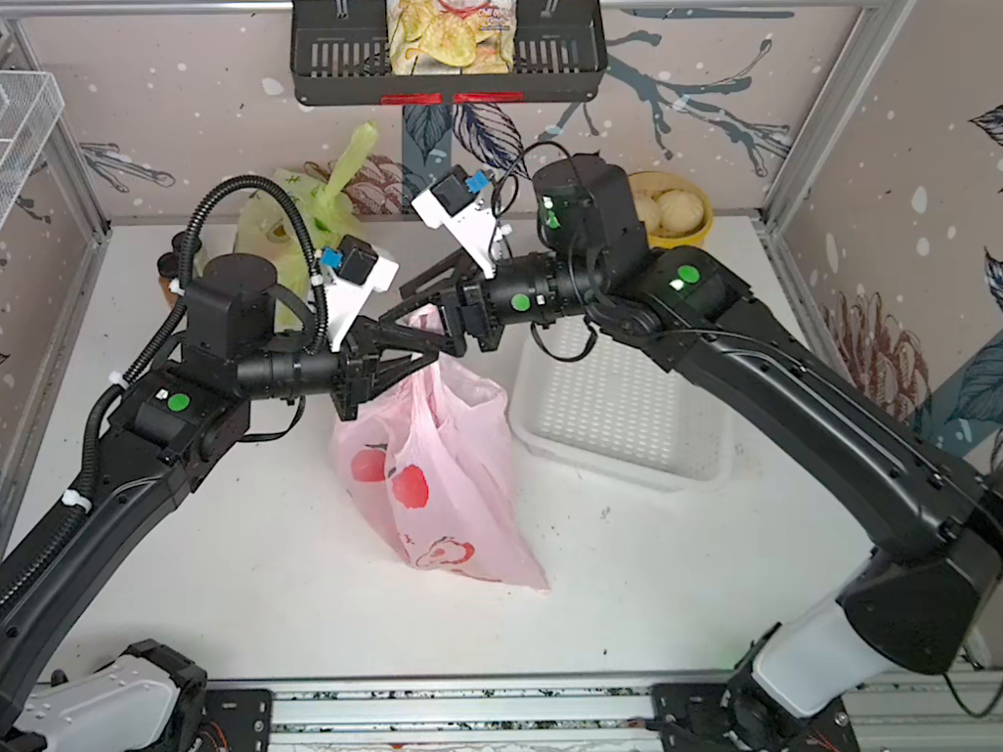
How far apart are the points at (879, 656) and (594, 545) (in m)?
0.413
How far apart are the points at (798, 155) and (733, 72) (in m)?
0.195
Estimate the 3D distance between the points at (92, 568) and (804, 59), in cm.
115.0
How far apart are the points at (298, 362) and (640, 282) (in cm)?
27.9
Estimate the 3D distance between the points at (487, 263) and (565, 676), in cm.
50.9
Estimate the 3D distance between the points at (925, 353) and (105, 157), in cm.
125.1
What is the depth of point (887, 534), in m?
0.441
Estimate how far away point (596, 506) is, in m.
0.903
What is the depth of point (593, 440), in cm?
96.1
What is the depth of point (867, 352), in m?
1.045
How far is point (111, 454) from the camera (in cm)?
49.8
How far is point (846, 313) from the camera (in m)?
1.097
